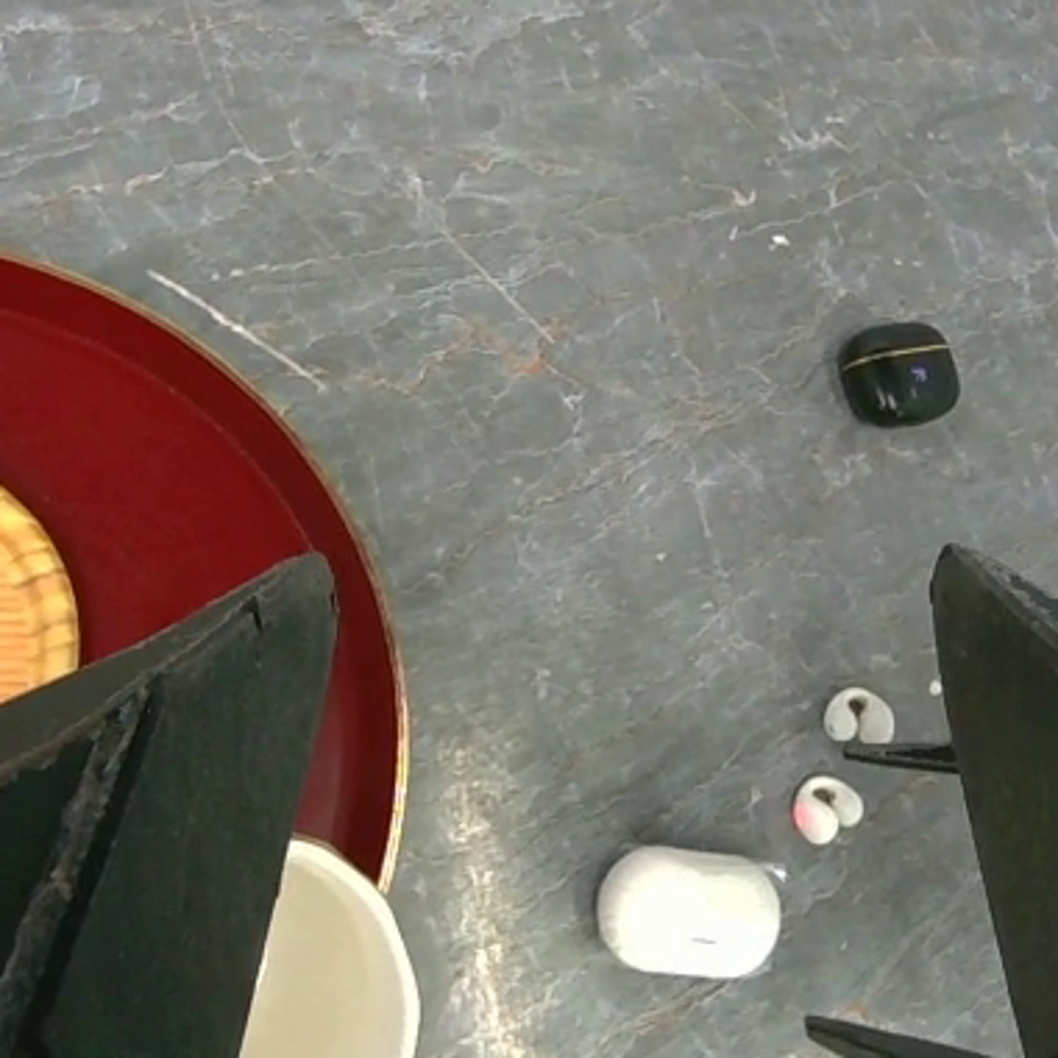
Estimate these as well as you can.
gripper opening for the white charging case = 3.9 cm
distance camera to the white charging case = 36.3 cm
